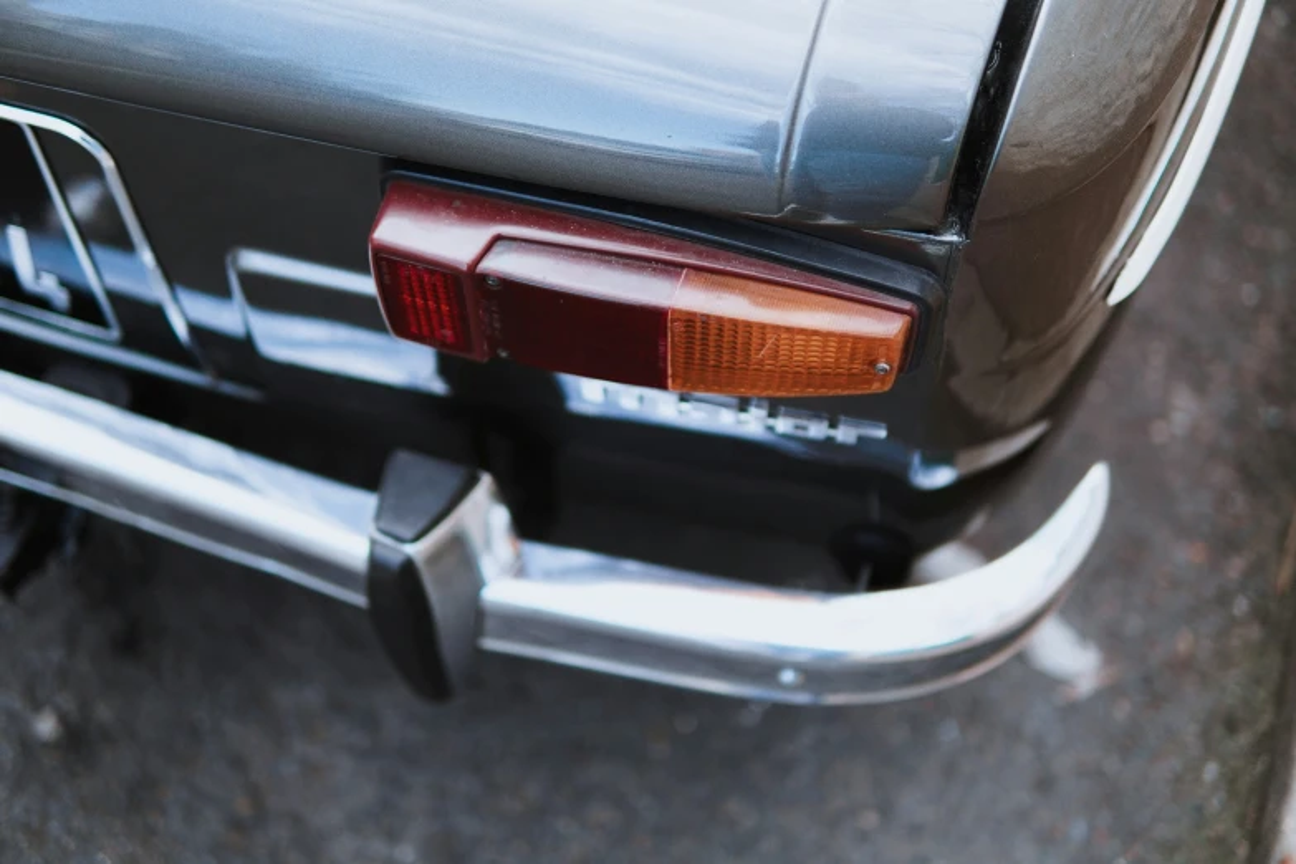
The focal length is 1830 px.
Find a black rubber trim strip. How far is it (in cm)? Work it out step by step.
Position in the image: (406, 621)
Edge pixels: (374, 540), (436, 700)
Apparent span = √((436 - 374)² + (700 - 540)²) = 172 px
Physical span ≈ 9.0 cm
Depth = focal length · physical span / apparent span = 1830 · 9.0 / 172 = 95.8 cm
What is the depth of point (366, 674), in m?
1.251
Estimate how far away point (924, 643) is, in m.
0.933
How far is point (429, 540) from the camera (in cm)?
92.5
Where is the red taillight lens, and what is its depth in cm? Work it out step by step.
Position in the image: (624, 302)
Edge pixels: (371, 247), (902, 356)
Apparent span = √((902 - 371)² + (356 - 247)²) = 542 px
Physical span ≈ 24.3 cm
Depth = focal length · physical span / apparent span = 1830 · 24.3 / 542 = 82.0 cm
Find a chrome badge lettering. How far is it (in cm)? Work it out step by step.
Position in the image: (712, 412)
Edge pixels: (563, 393), (884, 436)
Apparent span = √((884 - 563)² + (436 - 393)²) = 324 px
Physical span ≈ 16.2 cm
Depth = focal length · physical span / apparent span = 1830 · 16.2 / 324 = 91.5 cm
